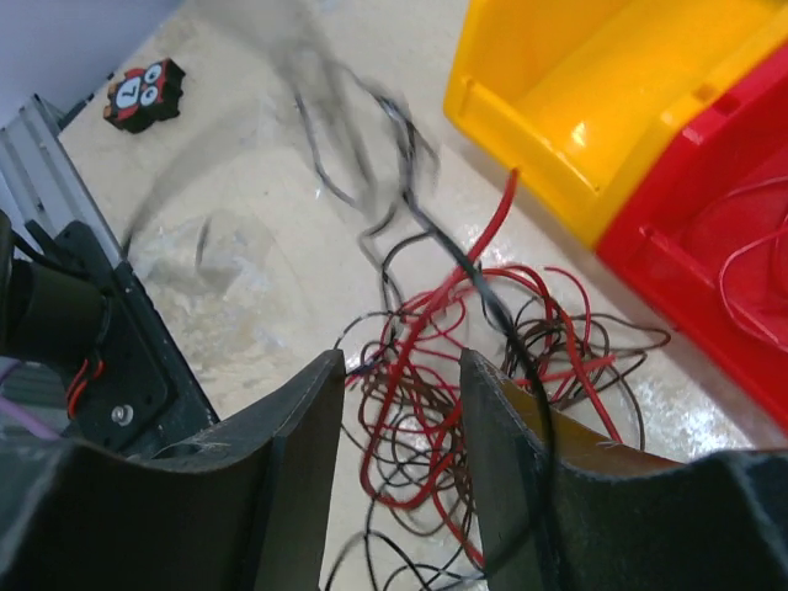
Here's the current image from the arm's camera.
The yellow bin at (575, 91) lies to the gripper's right.
